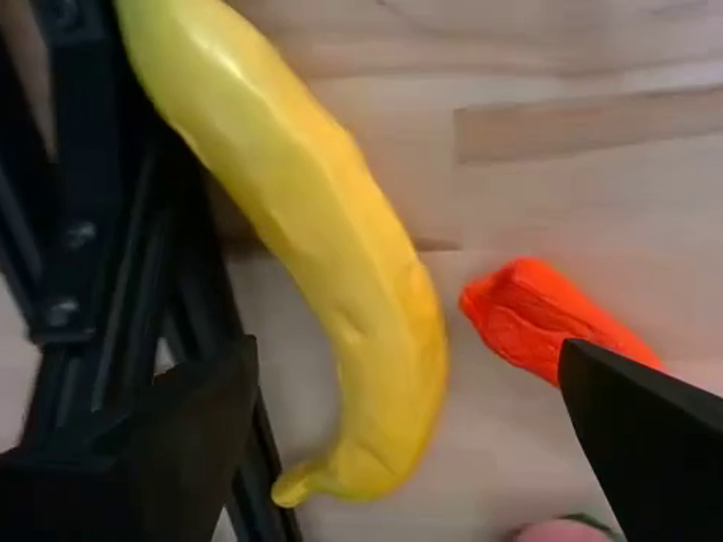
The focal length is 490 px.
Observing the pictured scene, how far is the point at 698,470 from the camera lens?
0.065 metres

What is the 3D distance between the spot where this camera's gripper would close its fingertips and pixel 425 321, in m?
0.038

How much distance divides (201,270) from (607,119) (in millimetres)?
133

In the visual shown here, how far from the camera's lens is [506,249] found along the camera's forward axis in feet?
0.533

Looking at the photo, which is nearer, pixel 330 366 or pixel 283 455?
pixel 330 366

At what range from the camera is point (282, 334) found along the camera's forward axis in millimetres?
193

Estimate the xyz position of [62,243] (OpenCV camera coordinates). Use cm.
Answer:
(-7.8, -0.7, 12.8)

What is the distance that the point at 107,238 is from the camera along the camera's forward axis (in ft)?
0.416

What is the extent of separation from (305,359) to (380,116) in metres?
0.100

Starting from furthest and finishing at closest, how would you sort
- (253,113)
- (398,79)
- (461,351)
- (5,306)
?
(5,306)
(461,351)
(398,79)
(253,113)

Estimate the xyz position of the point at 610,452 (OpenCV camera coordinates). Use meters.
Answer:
(0.045, 0.032, 0.085)

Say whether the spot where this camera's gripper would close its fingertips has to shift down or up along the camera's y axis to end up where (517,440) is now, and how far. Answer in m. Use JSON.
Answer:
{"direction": "down", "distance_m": 0.050}

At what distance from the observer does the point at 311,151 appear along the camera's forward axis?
0.407 ft

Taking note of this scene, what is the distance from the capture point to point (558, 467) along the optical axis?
0.663 ft

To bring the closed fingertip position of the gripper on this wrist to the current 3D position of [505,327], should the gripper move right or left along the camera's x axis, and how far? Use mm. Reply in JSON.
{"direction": "right", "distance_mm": 34}

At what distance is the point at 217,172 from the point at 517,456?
164 mm

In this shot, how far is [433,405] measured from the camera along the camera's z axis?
0.156m

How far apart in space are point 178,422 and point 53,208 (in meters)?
0.127

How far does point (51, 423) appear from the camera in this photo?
11.7cm

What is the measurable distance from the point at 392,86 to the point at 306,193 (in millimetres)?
46

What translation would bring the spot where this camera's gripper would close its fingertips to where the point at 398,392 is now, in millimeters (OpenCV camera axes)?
(-2, 17, 39)

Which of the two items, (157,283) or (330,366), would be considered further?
(330,366)

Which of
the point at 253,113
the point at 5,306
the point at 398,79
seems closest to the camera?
the point at 253,113

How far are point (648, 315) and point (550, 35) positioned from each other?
99 millimetres

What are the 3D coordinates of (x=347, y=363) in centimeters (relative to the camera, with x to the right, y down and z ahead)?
(-0.4, 2.8, 14.9)

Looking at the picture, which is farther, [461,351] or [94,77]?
[461,351]

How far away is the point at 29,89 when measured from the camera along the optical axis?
157mm
